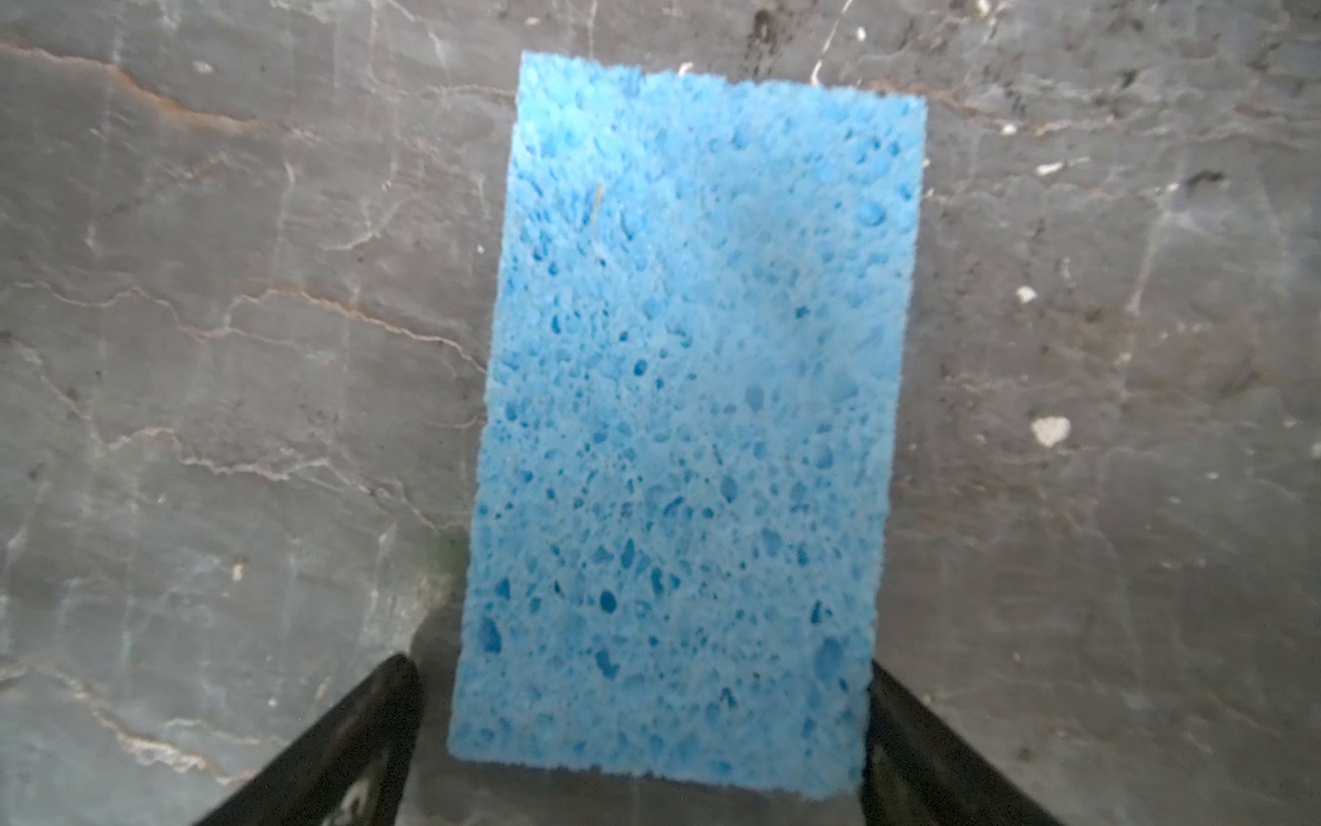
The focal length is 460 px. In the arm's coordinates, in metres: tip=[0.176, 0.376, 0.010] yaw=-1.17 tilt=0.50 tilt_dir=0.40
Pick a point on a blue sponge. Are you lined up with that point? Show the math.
Blue sponge: pixel (713, 210)
Where the gripper would land: (639, 678)
Gap right in the image ≈ 0.012 m
Gap up in the image ≈ 0.083 m
Image right, in the arm's axes = (cos(yaw), sin(yaw)) = (cos(-1.17), sin(-1.17)) = (0.390, -0.921)
Image up, in the arm's axes = (-sin(yaw), cos(yaw)) = (0.921, 0.390)
Move = gap right × image right + gap up × image up = 0.012 × (0.390, -0.921) + 0.083 × (0.921, 0.390) = (0.081, 0.021) m
New position = tip + move = (0.176, 0.376) + (0.081, 0.021) = (0.257, 0.397) m
Length of the move = √(0.081² + 0.021²) = 0.084 m
Lined up (within 0.02 m)? 0.084 ≥ 0.02, so no
